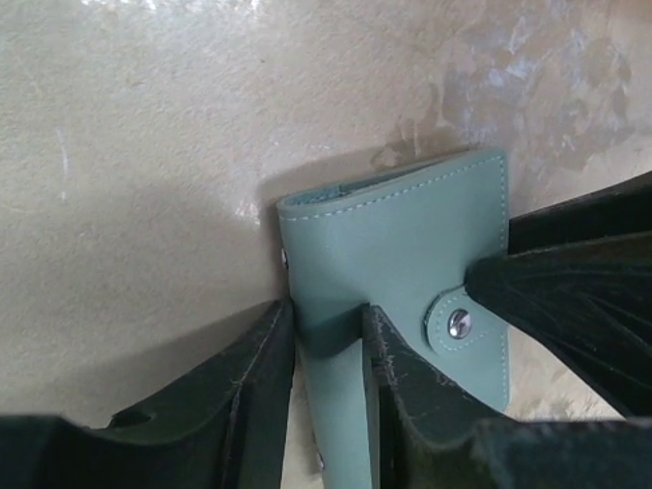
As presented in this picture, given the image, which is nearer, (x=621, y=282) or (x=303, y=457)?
(x=621, y=282)

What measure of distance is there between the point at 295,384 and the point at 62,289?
7.5 centimetres

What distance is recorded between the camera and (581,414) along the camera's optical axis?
0.891ft

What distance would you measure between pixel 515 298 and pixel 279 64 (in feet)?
0.30

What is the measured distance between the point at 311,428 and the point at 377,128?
0.10m

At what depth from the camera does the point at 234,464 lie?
0.07 m

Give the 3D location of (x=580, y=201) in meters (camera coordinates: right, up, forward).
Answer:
(0.077, 0.013, 0.154)

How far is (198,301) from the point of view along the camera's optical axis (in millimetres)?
139

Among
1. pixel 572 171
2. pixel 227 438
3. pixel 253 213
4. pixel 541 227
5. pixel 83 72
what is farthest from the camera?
pixel 572 171

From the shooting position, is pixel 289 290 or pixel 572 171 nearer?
pixel 289 290

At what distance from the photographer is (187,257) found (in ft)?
0.44

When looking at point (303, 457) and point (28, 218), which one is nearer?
point (28, 218)

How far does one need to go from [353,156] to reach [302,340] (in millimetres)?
54

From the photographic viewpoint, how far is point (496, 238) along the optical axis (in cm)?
16.6

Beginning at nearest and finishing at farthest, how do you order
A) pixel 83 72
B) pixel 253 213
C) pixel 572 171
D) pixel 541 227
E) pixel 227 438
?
pixel 227 438, pixel 83 72, pixel 253 213, pixel 541 227, pixel 572 171

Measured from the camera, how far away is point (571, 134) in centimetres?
19.3

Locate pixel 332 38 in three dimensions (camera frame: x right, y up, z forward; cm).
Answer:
(0.2, 5.3, 13.3)

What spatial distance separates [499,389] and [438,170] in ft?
0.30

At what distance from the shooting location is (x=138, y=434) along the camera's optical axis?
0.212 feet

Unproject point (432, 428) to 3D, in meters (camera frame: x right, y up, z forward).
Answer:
(0.014, -0.024, 0.067)

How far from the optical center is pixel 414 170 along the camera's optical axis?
153 mm

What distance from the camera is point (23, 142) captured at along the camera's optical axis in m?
0.11
